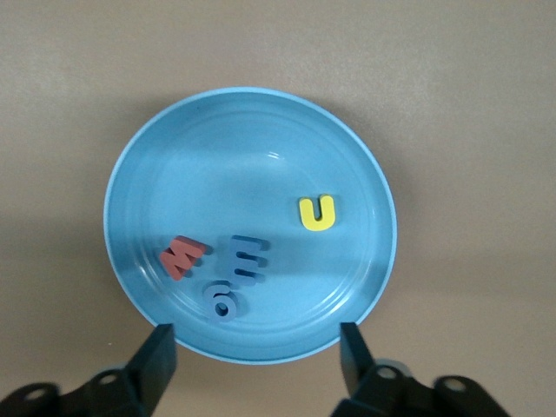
Should a gripper that must stay clear of the yellow letter at (317, 224) avoid moving left from the red letter at (182, 256), as seen by the camera? -> no
If both were moved onto an empty tray, which would take up more of its surface, the blue plate at (244, 156) or the red letter at (182, 256)? -> the blue plate
To describe the red letter at (182, 256) compared to the blue plate at (244, 156) in real life, which word is inaccurate, smaller or bigger? -> bigger
Which direction, right or left, must x grow across the image so that the red letter at (182, 256) gets a larger x than the yellow letter at (317, 224)? -> left
